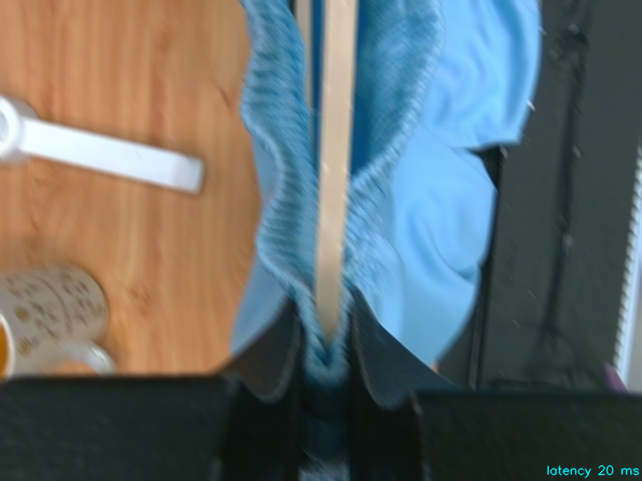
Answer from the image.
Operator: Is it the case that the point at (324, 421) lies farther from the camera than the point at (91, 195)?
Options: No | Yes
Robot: No
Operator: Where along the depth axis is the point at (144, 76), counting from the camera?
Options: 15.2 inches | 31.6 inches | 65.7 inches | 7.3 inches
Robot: 15.2 inches
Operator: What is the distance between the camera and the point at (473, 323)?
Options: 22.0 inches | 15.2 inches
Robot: 15.2 inches
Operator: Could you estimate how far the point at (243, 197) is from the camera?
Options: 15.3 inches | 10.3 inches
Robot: 15.3 inches
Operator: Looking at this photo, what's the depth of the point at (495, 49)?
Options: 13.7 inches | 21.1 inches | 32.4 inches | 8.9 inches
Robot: 13.7 inches
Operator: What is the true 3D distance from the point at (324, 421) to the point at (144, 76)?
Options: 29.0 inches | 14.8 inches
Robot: 14.8 inches
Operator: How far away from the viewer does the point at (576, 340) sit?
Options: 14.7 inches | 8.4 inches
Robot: 14.7 inches
